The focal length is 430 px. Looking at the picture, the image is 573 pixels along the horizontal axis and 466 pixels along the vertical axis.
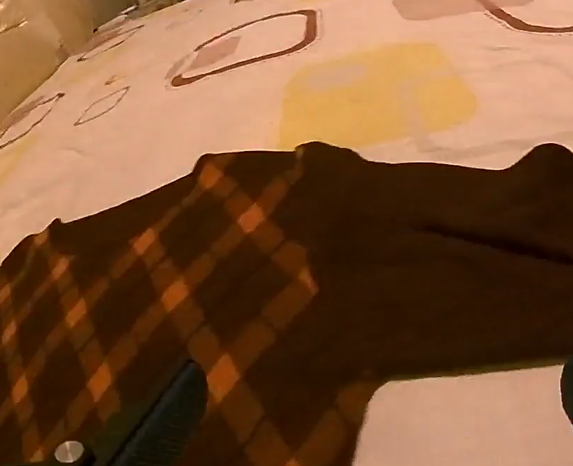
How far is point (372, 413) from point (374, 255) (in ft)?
0.281

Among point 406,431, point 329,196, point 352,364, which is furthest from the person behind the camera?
point 329,196

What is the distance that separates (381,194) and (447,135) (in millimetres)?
90

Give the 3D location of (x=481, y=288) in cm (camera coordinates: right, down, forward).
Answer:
(8.7, 2.6, 18.1)

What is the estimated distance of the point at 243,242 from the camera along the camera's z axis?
0.278 m

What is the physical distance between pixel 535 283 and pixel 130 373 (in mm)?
219

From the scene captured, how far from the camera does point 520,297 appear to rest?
169 millimetres

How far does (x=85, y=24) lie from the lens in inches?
64.96

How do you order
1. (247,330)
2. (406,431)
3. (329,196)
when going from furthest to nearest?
(329,196), (247,330), (406,431)

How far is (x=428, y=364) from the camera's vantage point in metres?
0.166

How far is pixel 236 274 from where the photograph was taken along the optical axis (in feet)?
0.848

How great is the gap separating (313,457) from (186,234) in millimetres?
195

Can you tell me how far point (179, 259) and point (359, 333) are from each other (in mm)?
149

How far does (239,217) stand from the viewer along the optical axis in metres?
0.299

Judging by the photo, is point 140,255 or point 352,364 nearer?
point 352,364

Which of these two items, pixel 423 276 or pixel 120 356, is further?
pixel 120 356

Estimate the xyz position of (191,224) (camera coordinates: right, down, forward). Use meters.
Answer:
(-0.071, -0.006, 0.317)

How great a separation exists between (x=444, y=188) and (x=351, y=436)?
6.09 inches

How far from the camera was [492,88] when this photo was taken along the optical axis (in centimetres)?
33.5

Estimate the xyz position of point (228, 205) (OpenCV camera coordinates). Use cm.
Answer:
(-4.2, -2.0, 31.4)

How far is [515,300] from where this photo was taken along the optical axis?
0.556ft

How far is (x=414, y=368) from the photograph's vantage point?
0.168 metres

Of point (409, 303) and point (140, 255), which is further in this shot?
point (140, 255)
